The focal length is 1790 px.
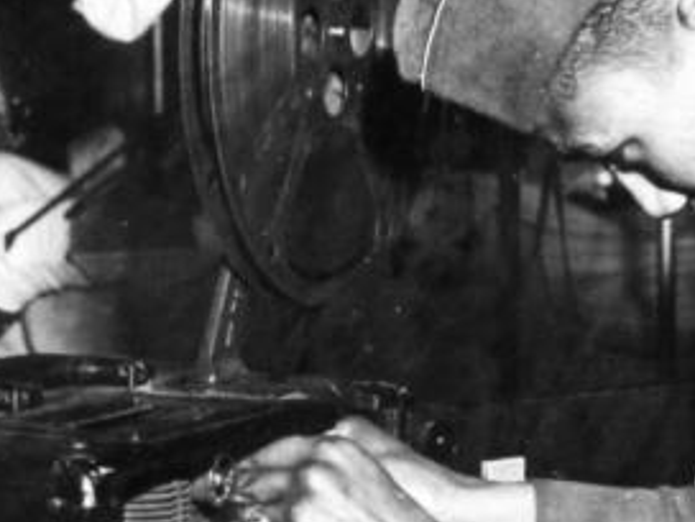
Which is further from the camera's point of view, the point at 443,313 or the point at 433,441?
the point at 443,313

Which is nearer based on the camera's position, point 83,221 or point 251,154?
point 251,154

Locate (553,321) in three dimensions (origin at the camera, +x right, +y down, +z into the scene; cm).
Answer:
(72, 21, 628)

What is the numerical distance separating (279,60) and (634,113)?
0.76 m

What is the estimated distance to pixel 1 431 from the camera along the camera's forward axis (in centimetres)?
212

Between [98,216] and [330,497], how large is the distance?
293 cm

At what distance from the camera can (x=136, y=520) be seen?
7.09 feet

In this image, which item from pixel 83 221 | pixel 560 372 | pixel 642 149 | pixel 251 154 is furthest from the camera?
pixel 560 372

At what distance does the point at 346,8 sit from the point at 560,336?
3457 mm

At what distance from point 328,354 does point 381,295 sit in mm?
161

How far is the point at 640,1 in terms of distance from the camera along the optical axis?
1.91m

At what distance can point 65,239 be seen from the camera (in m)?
4.47

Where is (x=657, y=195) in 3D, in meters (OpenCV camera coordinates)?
(0.38, -0.08, 2.19)

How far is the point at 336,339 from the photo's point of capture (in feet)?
11.6

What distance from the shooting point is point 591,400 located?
2.98 metres

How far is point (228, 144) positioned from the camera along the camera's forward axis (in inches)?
96.6

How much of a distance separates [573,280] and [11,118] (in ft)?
7.41

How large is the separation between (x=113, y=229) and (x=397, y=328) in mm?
1316

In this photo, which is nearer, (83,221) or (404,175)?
(404,175)

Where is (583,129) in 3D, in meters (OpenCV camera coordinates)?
(0.27, -0.15, 2.03)

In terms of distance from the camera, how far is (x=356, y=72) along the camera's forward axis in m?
2.94

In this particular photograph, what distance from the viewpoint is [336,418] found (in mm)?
2439

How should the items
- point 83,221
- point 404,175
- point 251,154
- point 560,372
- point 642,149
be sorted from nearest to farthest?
point 642,149
point 251,154
point 404,175
point 83,221
point 560,372
